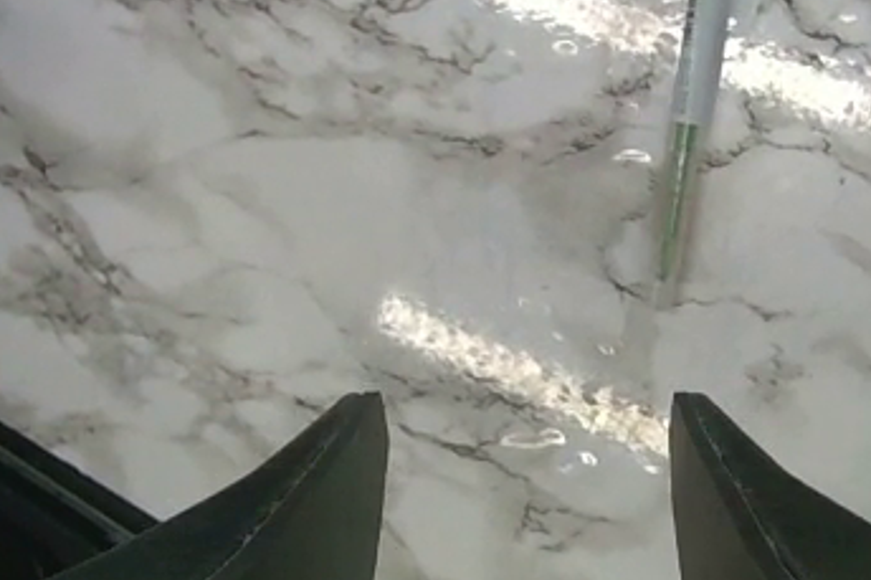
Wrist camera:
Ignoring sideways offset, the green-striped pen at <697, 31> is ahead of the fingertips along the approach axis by 16 centimetres.
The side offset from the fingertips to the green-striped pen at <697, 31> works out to 5 centimetres to the right.
